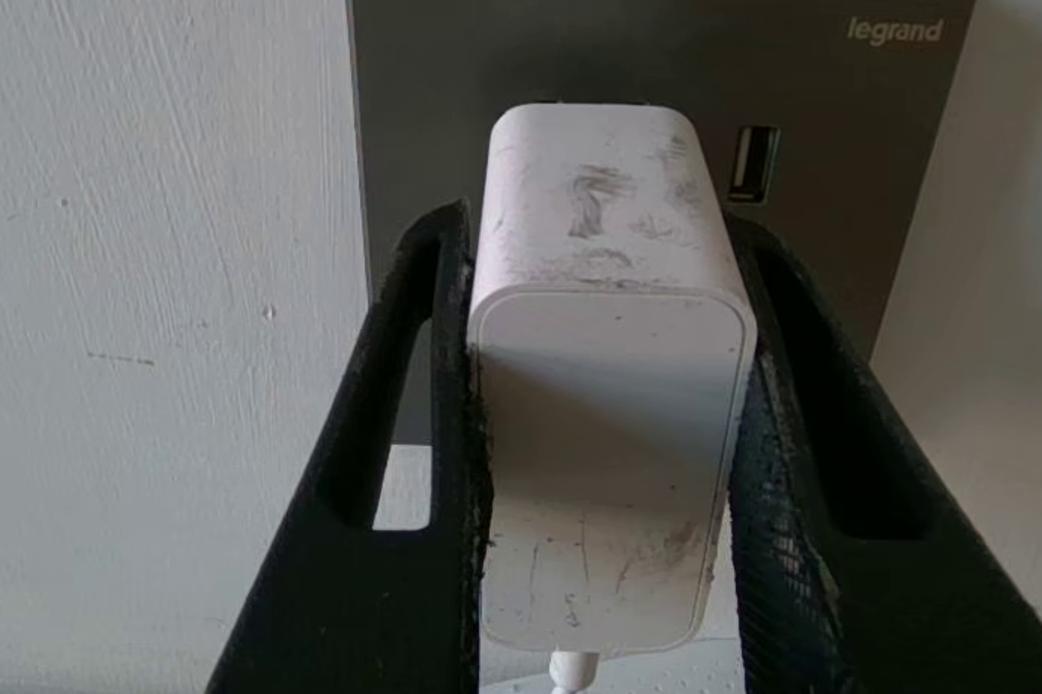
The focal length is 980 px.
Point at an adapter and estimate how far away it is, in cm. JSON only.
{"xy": [608, 358], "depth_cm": 10.1}
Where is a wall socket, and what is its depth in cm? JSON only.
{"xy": [837, 119], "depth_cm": 14.6}
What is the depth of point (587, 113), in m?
0.13
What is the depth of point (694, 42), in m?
0.14
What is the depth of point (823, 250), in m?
0.16
